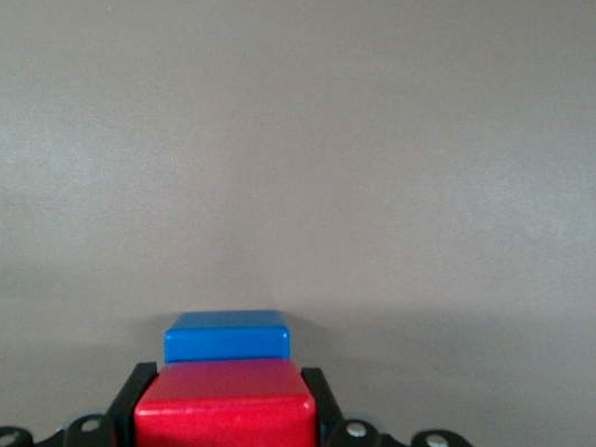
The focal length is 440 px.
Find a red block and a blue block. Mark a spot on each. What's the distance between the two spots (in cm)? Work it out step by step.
Red block: pixel (226, 427), depth ~ 12.4 cm
Blue block: pixel (248, 333), depth ~ 17.7 cm
Gap in the image plane ~ 1.5 cm
Depth gap = 17.7 - 12.4 = 5.3 cm
Straight-line distance = sqrt(gap in the image plane**2 + depth gap**2) = sqrt(1.5**2 + 5.3**2) = 5.5 cm
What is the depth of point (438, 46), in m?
0.228
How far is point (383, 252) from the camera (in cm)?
22.5
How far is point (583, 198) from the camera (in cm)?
22.8
